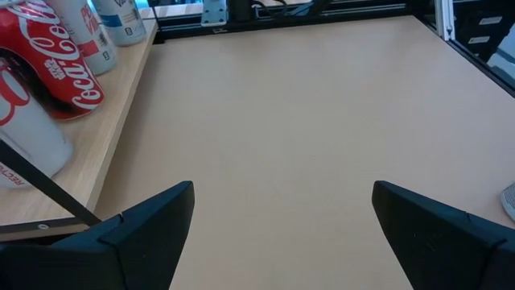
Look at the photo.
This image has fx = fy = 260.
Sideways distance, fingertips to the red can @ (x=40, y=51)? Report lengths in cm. Left 21.0 cm
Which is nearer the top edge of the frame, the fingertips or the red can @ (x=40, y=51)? The red can @ (x=40, y=51)
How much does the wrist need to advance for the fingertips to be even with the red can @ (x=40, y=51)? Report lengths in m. 0.152 m
